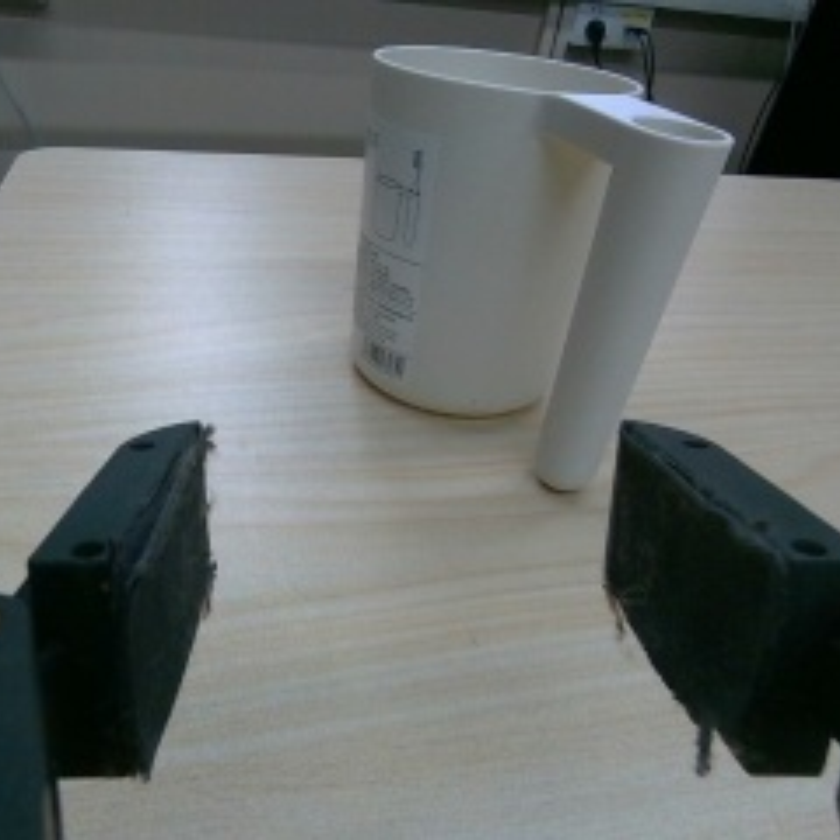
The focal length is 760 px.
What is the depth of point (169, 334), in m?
0.272
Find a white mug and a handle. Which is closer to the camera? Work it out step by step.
White mug: pixel (537, 176), depth ~ 19.3 cm
Handle: pixel (663, 148), depth ~ 15.6 cm
Compare the depths: 15.6 < 19.3
Answer: handle
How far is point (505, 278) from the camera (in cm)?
21.0
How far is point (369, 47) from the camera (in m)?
1.493
